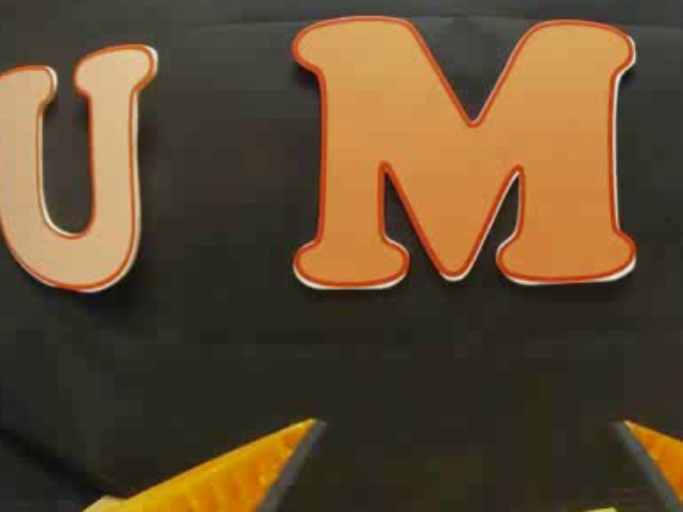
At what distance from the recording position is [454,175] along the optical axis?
0.606m

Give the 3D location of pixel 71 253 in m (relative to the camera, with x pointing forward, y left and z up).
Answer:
(0.686, 0.358, -0.004)

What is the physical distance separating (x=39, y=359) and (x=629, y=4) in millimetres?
954

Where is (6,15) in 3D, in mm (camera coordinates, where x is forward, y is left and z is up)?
(682, 540, 383)

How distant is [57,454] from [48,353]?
0.195 metres

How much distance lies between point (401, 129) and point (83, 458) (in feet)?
2.313

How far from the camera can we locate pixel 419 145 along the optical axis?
0.608m

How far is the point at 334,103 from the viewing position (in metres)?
0.616

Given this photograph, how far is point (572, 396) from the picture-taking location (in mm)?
634

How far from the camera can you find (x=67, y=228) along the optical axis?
2.248 feet

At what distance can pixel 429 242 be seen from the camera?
62.0 cm

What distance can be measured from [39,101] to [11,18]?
18.1 centimetres

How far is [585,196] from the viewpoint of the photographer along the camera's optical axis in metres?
0.589

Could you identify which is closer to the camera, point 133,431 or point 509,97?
point 509,97

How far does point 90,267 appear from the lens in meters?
0.683

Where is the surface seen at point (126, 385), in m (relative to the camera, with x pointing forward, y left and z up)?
(0.711, 0.296, -0.200)

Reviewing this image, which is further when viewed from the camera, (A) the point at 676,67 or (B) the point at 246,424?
(B) the point at 246,424

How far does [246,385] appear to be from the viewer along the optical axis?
0.684 m

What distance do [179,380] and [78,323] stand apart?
16.5cm

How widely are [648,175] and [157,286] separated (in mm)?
612
